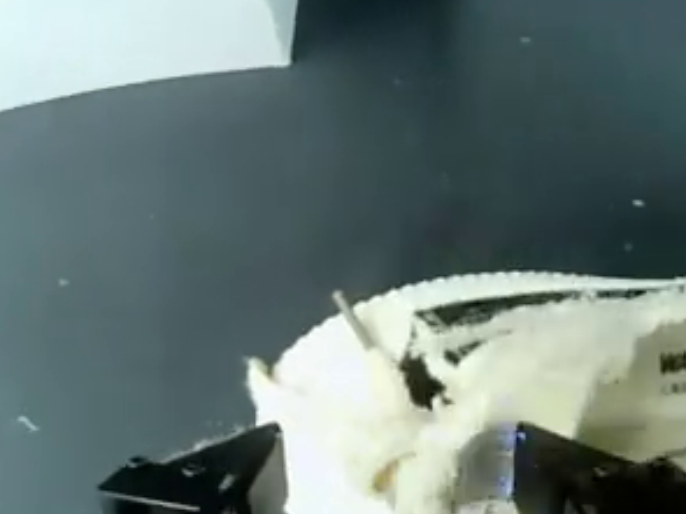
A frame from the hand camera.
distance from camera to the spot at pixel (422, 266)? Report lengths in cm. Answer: about 20.1 centimeters
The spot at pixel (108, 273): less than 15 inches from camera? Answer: yes
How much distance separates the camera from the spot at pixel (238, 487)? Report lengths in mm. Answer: about 83 millimeters
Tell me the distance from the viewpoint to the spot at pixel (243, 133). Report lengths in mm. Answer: about 214 millimeters
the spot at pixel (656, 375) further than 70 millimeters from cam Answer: yes
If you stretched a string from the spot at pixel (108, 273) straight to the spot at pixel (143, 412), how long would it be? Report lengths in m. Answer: about 0.064 meters
